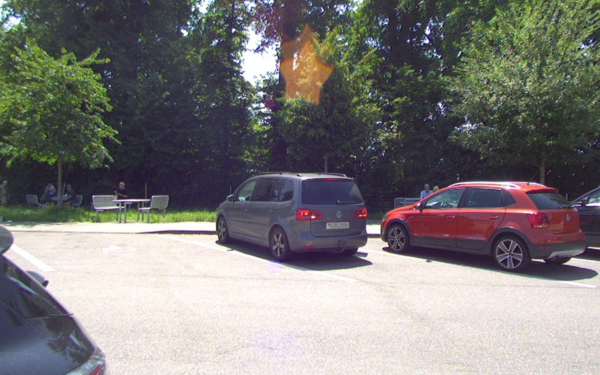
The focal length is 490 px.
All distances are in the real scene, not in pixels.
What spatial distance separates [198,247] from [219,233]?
121cm

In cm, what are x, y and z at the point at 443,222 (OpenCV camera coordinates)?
(272, 64, 962)

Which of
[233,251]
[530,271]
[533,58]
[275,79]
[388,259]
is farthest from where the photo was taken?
[275,79]

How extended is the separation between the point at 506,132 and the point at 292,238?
1177 centimetres

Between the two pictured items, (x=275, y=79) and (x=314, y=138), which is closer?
(x=314, y=138)

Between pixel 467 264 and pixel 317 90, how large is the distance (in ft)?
36.4

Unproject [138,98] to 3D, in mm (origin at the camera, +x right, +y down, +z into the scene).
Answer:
(-8734, -4625, 25956)

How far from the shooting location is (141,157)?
1019 inches

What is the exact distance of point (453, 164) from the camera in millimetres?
24195

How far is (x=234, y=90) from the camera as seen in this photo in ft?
85.2

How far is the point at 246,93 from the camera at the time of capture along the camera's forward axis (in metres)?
25.9

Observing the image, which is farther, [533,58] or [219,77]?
[219,77]

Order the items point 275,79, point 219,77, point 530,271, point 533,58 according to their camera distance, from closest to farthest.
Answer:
point 530,271
point 533,58
point 219,77
point 275,79

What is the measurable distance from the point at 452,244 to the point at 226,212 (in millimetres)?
4888

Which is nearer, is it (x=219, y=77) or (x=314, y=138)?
(x=314, y=138)

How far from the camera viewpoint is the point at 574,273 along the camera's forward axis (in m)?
8.17

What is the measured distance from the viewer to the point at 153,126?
1049 inches

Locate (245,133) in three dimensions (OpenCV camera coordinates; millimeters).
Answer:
(-3059, -2905, 27329)

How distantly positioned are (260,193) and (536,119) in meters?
11.4

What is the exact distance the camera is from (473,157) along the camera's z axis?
81.2 ft

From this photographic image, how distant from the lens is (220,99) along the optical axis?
30.7 m

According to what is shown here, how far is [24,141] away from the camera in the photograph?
16.6 meters

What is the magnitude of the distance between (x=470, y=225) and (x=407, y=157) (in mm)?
16885
